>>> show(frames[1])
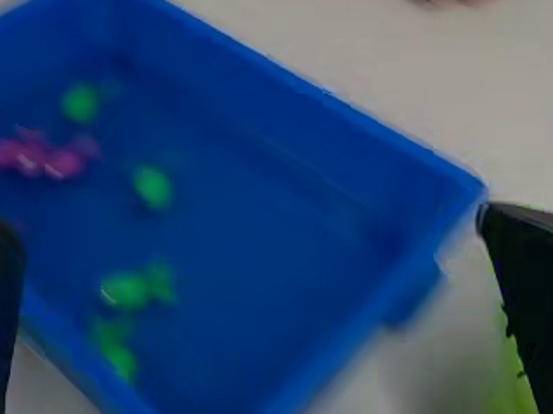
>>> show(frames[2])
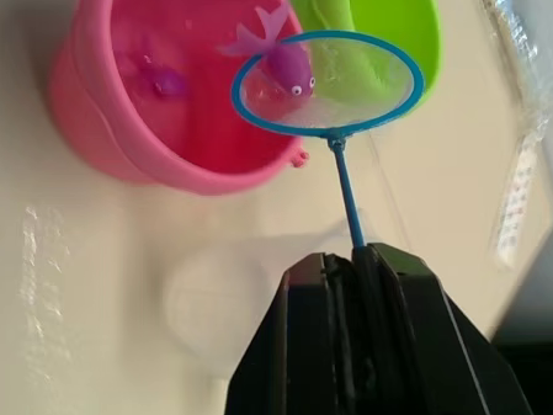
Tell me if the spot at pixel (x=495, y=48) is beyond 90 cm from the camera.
No.
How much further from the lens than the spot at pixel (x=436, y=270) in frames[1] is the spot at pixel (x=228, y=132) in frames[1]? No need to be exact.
8 cm farther.
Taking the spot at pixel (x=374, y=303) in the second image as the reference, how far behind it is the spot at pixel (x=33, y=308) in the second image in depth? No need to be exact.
The spot at pixel (x=33, y=308) in the second image is farther by 17 cm.
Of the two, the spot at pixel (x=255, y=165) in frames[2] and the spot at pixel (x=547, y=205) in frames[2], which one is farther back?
The spot at pixel (x=547, y=205) in frames[2] is more distant.
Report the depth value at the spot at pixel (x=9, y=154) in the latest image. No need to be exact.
The camera is 23 cm from the spot at pixel (x=9, y=154) in the latest image.
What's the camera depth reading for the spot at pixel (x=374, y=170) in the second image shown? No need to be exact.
Roughly 41 cm.
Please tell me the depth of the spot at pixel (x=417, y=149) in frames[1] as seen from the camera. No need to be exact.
Its depth is about 34 cm.
